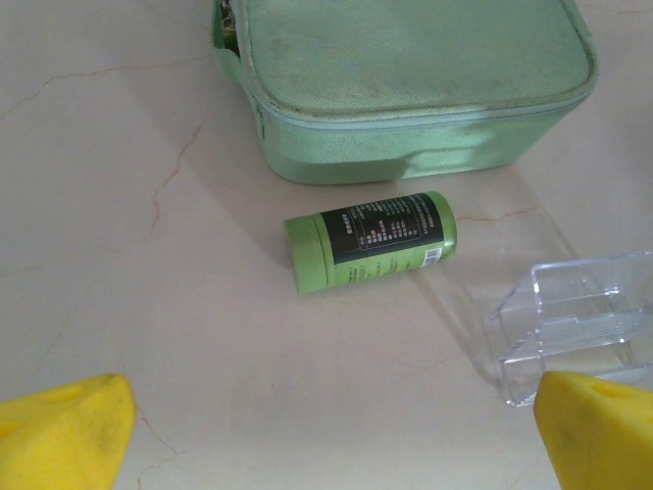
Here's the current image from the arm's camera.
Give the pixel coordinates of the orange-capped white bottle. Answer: not in frame
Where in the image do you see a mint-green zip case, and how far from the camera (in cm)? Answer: x=408, y=82, 23.2 centimetres
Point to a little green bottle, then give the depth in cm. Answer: x=369, y=241, 24.5 centimetres
